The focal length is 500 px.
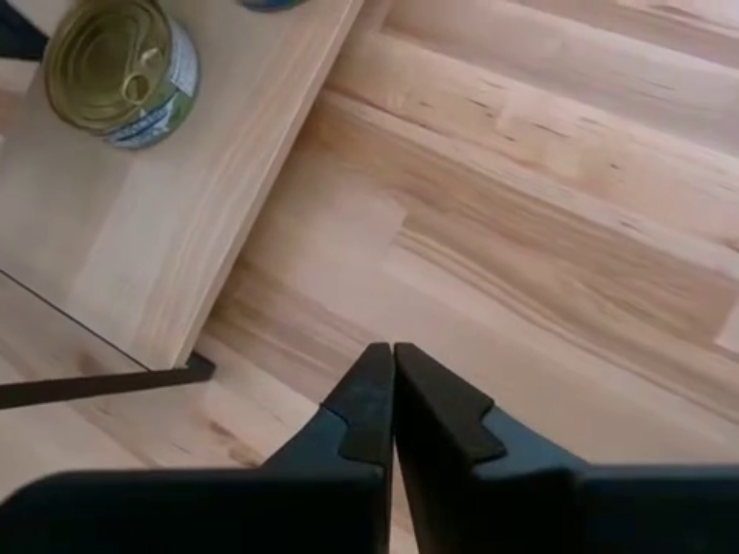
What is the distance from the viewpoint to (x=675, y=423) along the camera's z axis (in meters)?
0.251

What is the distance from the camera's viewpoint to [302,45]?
28.1cm

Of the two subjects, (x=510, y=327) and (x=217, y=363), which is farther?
(x=217, y=363)

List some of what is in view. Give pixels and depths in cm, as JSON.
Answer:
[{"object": "light-wood shelf", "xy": [233, 185], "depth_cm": 28.0}]

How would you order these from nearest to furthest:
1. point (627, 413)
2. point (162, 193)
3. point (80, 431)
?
point (627, 413) → point (162, 193) → point (80, 431)

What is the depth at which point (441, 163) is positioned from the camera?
29.9 cm

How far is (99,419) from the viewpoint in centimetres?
33.1

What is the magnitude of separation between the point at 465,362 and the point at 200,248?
0.160 metres

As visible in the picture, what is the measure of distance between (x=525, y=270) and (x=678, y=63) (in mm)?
137

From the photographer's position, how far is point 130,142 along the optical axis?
0.947ft

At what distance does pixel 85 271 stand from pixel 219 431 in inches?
5.00

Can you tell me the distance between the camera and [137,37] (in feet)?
0.906

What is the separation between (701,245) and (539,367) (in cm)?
10.1

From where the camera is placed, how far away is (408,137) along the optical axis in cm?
30.6

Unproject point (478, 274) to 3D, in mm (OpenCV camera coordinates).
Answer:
(60, -1, 285)

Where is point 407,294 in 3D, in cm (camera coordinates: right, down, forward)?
(2.1, 1.0, 29.3)

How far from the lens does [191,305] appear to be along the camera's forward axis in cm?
27.6

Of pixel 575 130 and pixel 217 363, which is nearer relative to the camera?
pixel 575 130
